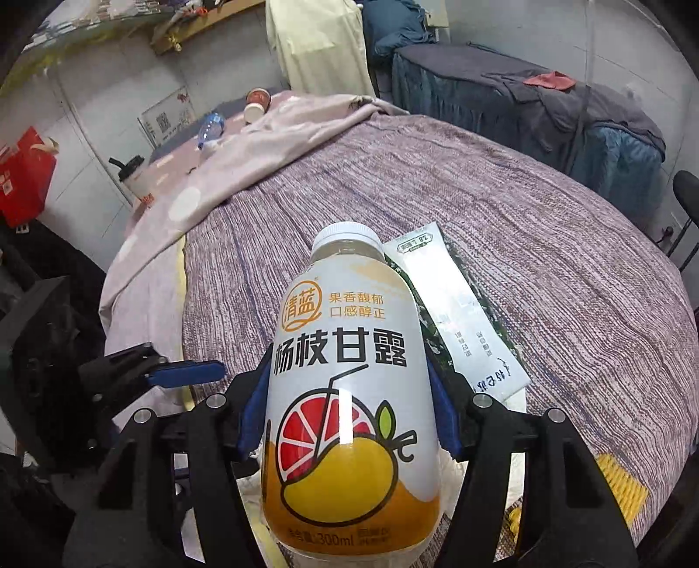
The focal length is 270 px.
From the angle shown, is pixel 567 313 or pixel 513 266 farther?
pixel 513 266

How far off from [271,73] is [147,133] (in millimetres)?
959

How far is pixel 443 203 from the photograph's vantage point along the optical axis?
0.846 feet

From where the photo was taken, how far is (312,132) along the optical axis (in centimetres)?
43.0

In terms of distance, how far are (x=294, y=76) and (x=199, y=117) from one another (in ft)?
3.264

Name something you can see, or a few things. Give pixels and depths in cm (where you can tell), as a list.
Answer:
- green carton [459,323]: 13.8 cm
- pink quilt [245,162]: 40.9 cm
- plastic bottle [210,131]: 64.2 cm
- red bag [26,175]

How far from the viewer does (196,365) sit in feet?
0.533

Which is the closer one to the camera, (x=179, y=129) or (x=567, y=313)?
(x=567, y=313)

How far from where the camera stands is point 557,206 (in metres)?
0.209

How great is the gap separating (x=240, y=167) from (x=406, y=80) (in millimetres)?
1382

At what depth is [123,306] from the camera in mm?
319

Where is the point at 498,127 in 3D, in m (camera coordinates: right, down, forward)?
(0.416, -0.437, 0.583)

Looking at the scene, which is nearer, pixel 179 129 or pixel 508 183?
pixel 508 183

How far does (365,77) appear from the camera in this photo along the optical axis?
106.0 cm

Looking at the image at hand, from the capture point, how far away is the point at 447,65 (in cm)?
81.0

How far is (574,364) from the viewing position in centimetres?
13.5

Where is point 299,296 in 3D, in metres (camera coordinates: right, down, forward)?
(-0.019, 0.005, 0.100)

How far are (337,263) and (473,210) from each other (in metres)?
0.194
